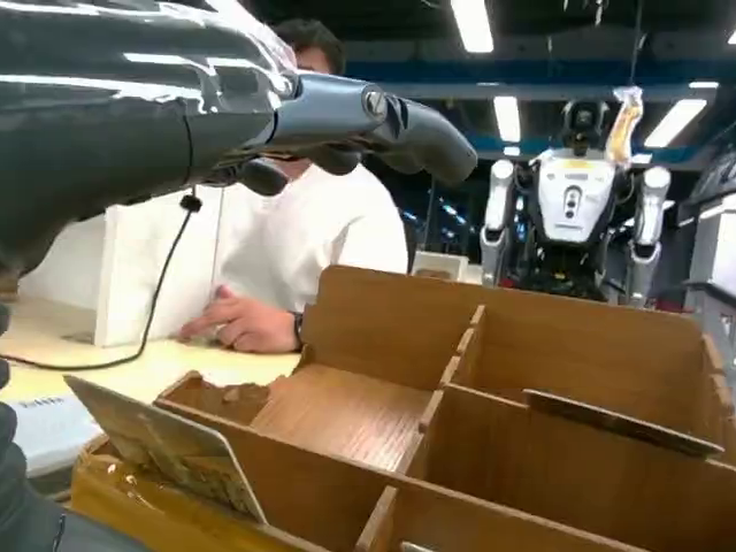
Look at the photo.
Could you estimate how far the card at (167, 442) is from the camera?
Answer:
12 cm
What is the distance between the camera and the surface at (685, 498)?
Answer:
16 cm
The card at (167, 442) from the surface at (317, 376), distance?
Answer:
15 cm
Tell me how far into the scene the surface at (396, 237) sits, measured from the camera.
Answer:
83 cm
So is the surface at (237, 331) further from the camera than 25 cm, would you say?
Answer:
yep
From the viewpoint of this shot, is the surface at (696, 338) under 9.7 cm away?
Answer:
nope
